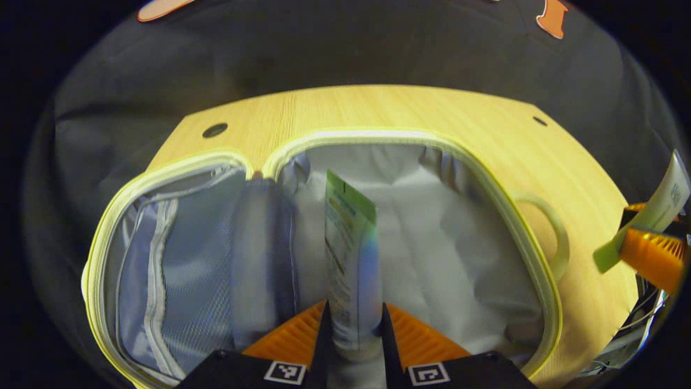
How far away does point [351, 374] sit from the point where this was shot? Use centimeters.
12 centimeters
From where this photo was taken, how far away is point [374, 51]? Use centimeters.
40 centimeters
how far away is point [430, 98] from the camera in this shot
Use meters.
0.47 meters
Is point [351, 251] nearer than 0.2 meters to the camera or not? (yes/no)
yes
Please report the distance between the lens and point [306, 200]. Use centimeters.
25 centimeters
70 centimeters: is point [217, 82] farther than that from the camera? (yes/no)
no
